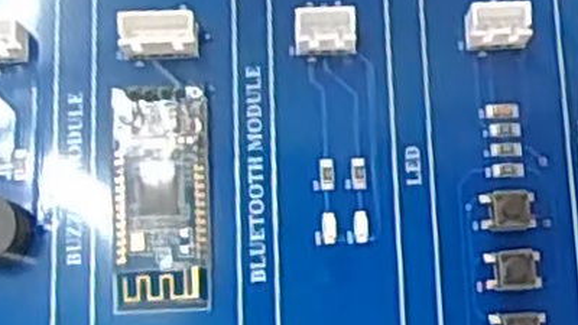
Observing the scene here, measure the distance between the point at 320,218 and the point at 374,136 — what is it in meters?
0.02

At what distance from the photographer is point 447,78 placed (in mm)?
169

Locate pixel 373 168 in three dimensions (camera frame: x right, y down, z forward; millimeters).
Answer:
(15, 1, 165)

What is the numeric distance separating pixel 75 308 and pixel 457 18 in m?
0.08

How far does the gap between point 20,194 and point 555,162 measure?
0.303 feet

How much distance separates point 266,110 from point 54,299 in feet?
0.16

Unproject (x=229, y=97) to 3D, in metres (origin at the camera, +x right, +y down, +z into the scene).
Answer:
(-0.011, -0.011, 0.168)

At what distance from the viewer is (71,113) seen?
0.552 feet

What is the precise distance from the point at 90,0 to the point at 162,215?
4.2cm

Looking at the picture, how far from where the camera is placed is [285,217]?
6.45 inches

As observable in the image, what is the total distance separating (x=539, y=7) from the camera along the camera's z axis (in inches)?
6.70

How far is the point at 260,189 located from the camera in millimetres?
165

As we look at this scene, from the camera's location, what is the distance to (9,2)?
17.2cm

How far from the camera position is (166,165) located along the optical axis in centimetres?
16.2

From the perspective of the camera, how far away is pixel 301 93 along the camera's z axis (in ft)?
0.55

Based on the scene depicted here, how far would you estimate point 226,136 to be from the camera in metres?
0.17

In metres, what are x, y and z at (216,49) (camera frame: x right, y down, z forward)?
(-0.013, -0.020, 0.170)
